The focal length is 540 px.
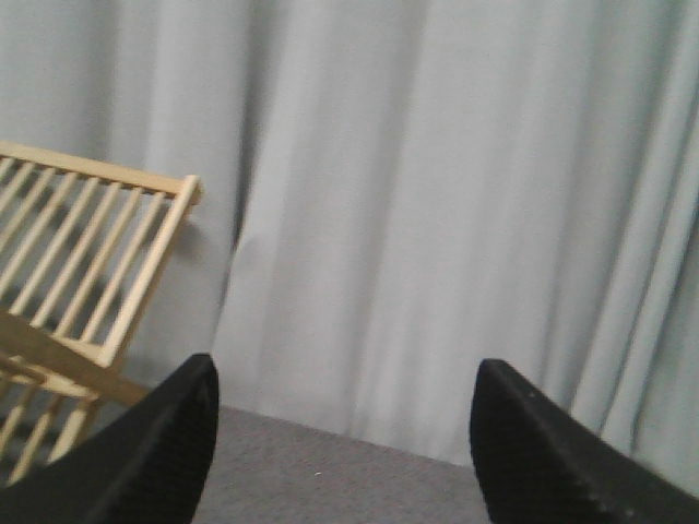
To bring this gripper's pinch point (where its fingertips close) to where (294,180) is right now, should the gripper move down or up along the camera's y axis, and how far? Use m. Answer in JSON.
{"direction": "up", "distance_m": 0.094}

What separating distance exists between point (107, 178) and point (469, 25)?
392mm

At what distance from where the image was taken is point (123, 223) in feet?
1.676

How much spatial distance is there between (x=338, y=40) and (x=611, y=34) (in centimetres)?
25.9

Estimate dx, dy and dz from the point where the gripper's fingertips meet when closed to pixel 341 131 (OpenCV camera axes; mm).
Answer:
(-9, -143, 427)

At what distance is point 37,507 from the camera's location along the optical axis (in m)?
0.060

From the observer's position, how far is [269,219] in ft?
1.863

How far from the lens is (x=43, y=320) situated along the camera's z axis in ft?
1.501

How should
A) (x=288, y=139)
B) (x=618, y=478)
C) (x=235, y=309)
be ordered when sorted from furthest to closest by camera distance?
1. (x=235, y=309)
2. (x=288, y=139)
3. (x=618, y=478)

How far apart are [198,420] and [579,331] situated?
0.550m

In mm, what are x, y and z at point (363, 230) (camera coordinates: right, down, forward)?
(14, -10, 578)

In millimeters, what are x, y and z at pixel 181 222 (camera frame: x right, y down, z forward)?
(-160, -17, 513)

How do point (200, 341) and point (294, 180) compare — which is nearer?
point (294, 180)

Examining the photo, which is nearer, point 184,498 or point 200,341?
point 184,498

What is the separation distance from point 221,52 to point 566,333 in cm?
46.5

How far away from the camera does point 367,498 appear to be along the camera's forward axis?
0.545 m

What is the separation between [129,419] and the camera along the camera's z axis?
8.3cm

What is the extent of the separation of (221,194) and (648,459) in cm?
54.5

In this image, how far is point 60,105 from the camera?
1.925 feet

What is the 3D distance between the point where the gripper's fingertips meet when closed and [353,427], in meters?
0.562

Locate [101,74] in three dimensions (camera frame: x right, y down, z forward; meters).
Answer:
(-0.269, -0.179, 0.588)

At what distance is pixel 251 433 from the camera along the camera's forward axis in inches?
23.90

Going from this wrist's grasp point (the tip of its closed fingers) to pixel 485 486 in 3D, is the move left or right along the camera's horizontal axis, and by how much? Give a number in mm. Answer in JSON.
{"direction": "right", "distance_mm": 27}

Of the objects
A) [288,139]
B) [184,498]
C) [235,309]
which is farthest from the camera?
[235,309]

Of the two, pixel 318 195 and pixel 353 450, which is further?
pixel 353 450

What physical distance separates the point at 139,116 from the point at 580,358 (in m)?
0.538

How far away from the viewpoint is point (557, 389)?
1.953ft
